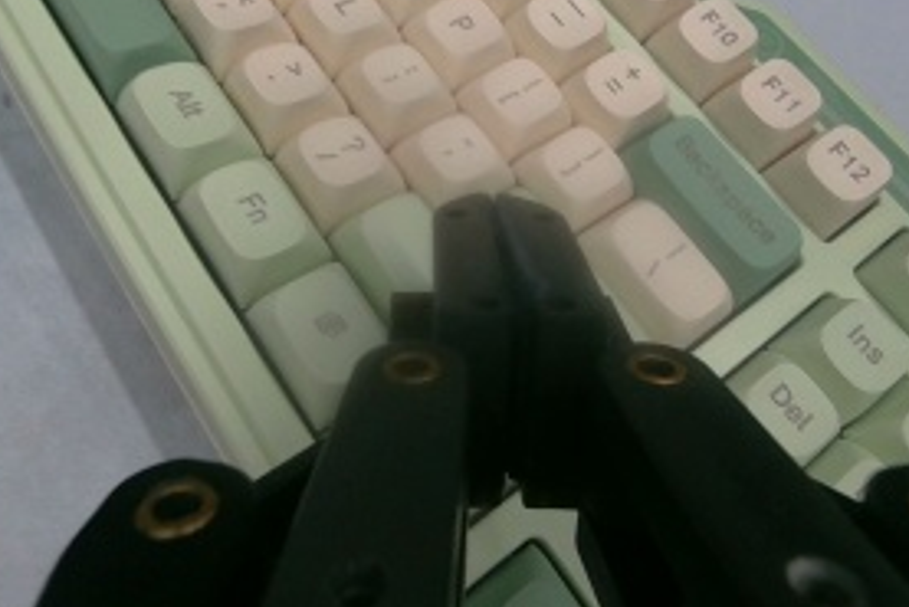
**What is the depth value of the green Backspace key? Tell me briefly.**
About 13.2 centimetres.

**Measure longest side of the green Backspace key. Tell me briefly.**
3.6 centimetres or so.

